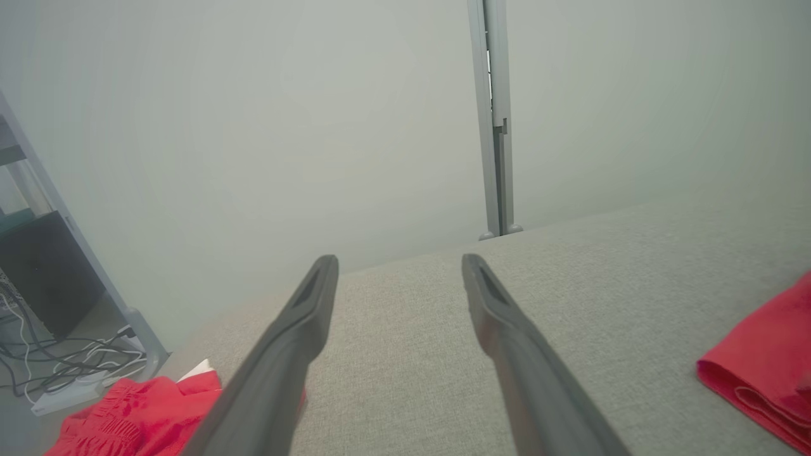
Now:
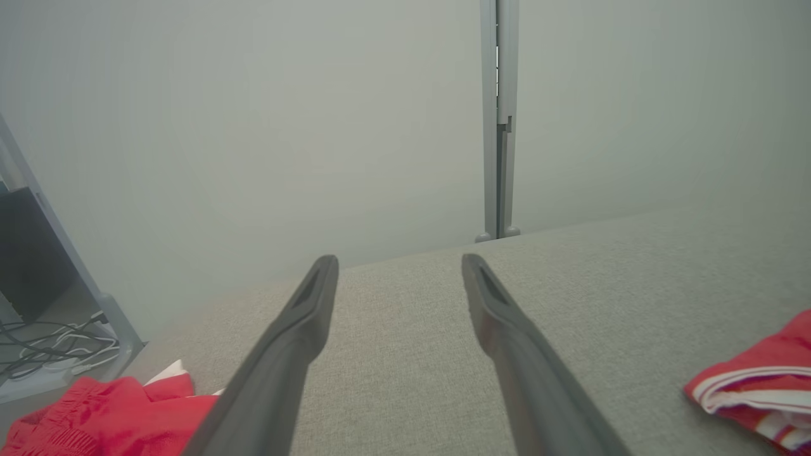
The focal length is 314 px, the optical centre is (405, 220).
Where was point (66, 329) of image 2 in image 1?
[95, 344]
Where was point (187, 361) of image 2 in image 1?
[213, 361]
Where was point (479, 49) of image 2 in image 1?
[470, 55]
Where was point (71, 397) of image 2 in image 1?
[112, 396]
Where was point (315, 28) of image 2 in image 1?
[314, 47]
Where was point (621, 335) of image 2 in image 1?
[604, 318]
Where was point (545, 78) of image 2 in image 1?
[537, 78]
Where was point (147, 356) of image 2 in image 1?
[176, 360]
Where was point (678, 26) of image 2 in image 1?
[666, 18]
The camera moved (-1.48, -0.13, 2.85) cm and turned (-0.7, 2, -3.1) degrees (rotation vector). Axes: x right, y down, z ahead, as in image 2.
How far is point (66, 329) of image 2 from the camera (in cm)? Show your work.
In image 1: (95, 344)
Lens distortion: too large to triangulate
Estimated depth ~ 95.9 cm
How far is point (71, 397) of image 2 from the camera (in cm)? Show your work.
In image 1: (112, 396)
Lens distortion: too large to triangulate
Estimated depth ~ 24.7 cm
